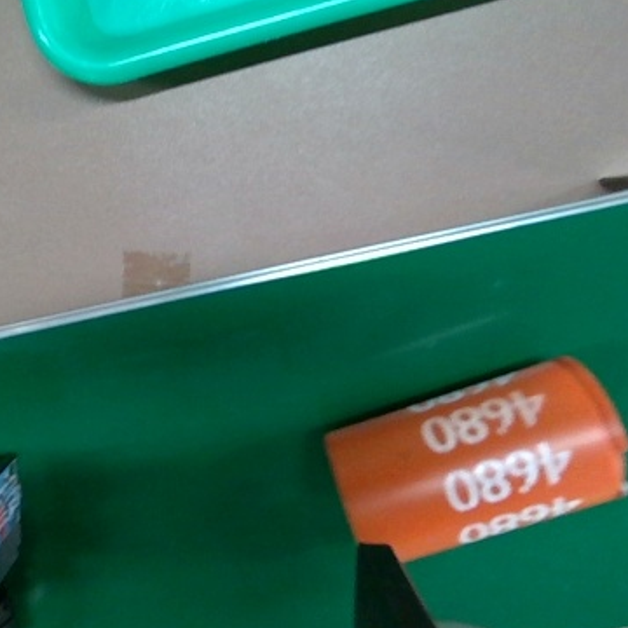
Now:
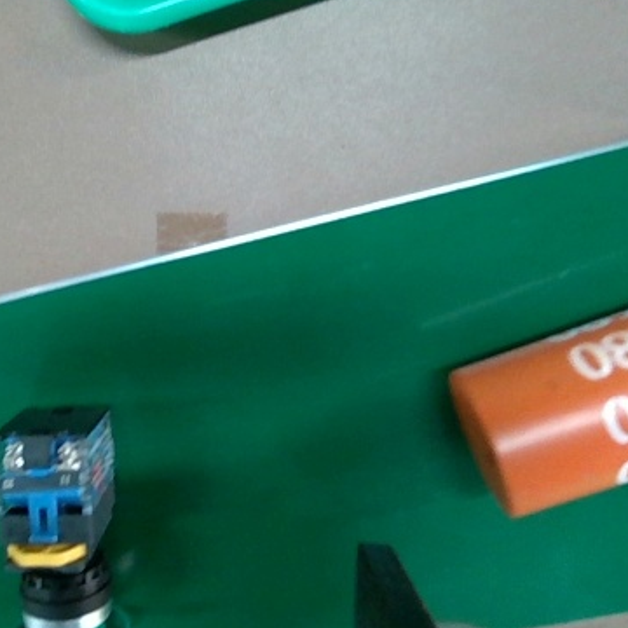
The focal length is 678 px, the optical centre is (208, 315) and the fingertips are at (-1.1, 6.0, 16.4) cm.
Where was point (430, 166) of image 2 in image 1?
[382, 215]
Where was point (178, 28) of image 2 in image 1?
[147, 80]
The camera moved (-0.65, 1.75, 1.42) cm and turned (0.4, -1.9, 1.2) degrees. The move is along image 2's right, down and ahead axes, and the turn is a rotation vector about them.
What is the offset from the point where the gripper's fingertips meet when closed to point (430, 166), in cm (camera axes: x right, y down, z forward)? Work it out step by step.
Match in image 1: (382, 215)
Lens distortion: small
Corrected for the turn = (382, 215) rotated by (-0.4, 1.9, -1.2) degrees = (404, 215)
Disparity in y = 215 - 166 = 49 px
Pixels from centre = 215 - 315 = -100 px
Depth = (focal length * move down - pixels from centre * move ahead) / disparity = (678 * 1.75 - (-100) * 1.42) / 49 = (1186.5 - (-142)) / 49 = 1328.5 / 49 = 27.1 cm
Right of the camera = (x - centre x) * depth / focal length = (430 - 208) * 27.1 / 678 = 8.9 cm
Down from the camera = (y - centre y) * depth / focal length = (166 - 315) * 27.1 / 678 = -6.0 cm
Offset = (right, down, depth) - fingertips = (8.9, -6.0, 27.1) - (-1.1, 6.0, 16.4) = (10.0, -12.0, 10.7) cm
Is that point where the fingertips would close? no
